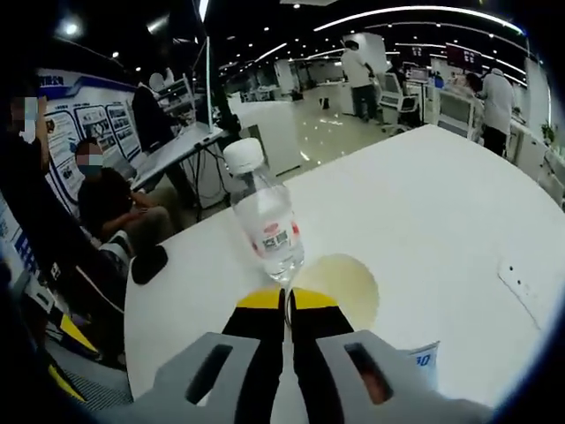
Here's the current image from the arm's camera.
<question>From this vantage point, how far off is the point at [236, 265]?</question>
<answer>Close to 27.0 centimeters.</answer>
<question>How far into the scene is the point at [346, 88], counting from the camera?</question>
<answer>Looks like 302.5 centimeters.</answer>
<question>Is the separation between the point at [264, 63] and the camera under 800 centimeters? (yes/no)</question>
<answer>Yes.</answer>
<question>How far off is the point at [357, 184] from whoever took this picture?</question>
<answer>36.3 centimeters.</answer>
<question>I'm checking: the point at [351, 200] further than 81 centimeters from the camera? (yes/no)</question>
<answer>No.</answer>
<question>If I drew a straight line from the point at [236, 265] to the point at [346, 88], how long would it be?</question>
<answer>roughly 392.2 centimeters</answer>
